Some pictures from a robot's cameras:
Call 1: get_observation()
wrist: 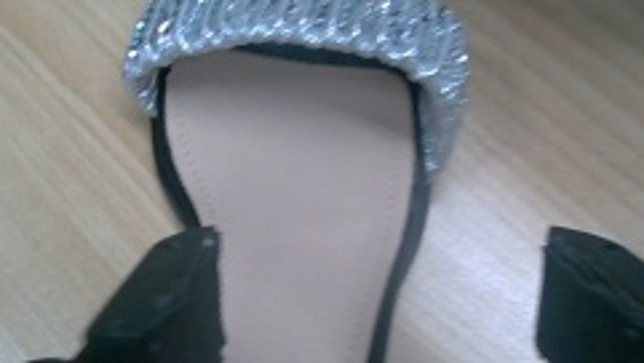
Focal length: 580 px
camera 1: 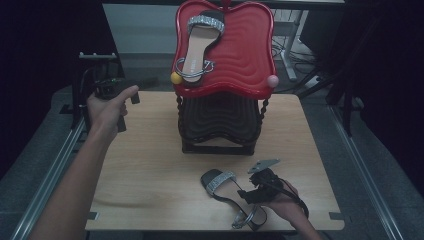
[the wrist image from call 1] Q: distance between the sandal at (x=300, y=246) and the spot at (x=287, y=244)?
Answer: Approx. 4 millimeters
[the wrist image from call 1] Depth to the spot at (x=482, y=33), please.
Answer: Approx. 199 millimeters
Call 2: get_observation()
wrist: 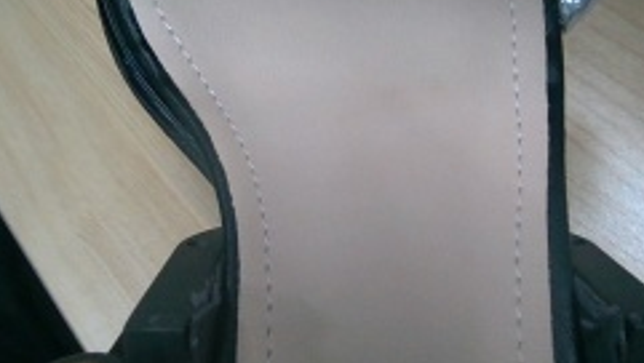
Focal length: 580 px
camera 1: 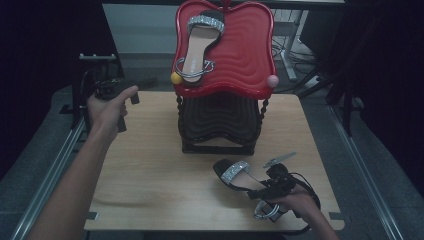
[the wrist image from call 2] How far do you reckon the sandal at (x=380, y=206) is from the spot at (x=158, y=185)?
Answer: Approx. 142 millimeters
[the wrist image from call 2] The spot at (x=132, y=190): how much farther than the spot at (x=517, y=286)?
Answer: Approx. 134 millimeters
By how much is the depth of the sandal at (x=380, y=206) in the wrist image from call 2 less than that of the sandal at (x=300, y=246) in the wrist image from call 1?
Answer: 91 millimeters
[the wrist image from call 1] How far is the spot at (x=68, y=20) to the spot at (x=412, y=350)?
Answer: Approx. 165 millimeters
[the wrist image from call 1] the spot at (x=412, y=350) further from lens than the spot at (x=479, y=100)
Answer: No
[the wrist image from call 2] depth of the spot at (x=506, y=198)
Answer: Approx. 81 millimeters
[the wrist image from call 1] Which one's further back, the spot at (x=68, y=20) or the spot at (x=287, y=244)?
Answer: The spot at (x=68, y=20)
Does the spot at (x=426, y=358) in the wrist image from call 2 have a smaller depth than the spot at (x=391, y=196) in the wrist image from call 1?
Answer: Yes
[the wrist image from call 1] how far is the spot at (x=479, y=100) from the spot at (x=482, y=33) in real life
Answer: Approx. 25 millimeters
